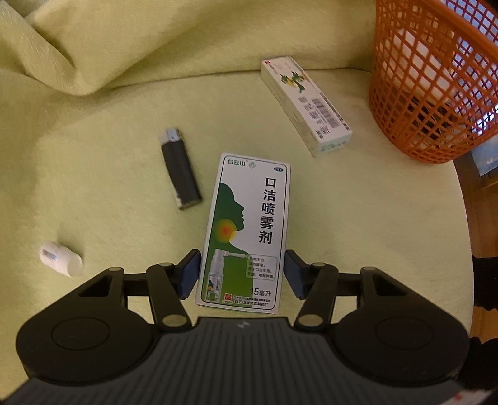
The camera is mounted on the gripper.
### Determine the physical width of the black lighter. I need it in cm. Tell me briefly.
In reality, the black lighter is 2.2 centimetres wide.

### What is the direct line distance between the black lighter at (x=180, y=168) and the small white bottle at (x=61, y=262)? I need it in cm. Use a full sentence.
A string stretched from the black lighter to the small white bottle would measure 15.0 centimetres.

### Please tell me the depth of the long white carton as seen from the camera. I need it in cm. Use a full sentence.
In camera coordinates, the long white carton has a depth of 19.7 centimetres.

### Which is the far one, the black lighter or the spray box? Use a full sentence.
Between the spray box and the black lighter, the one that lies farther from the camera is the black lighter.

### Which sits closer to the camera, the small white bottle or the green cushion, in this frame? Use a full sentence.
Comparing the small white bottle with the green cushion, the nearer to the camera is the small white bottle.

